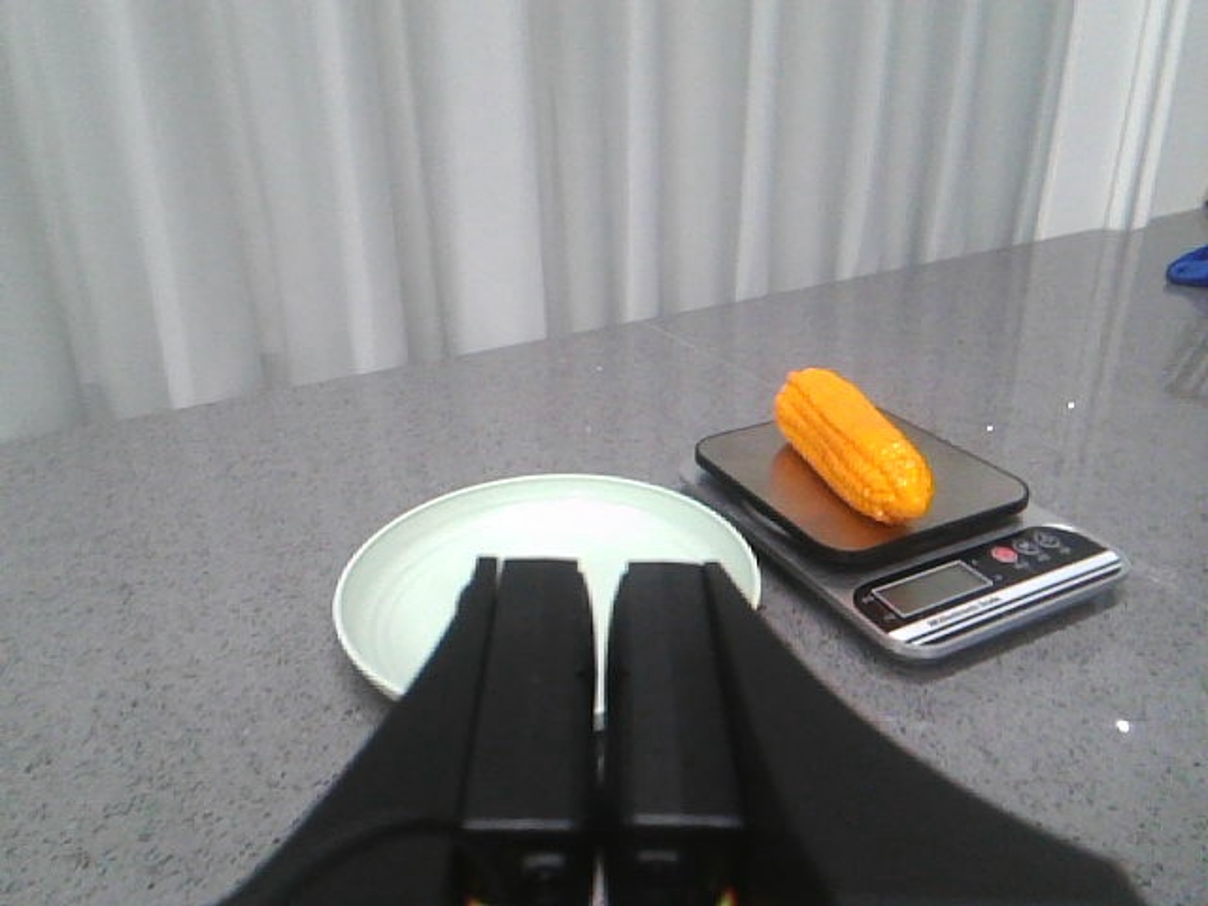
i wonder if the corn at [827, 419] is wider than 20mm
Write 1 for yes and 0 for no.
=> 1
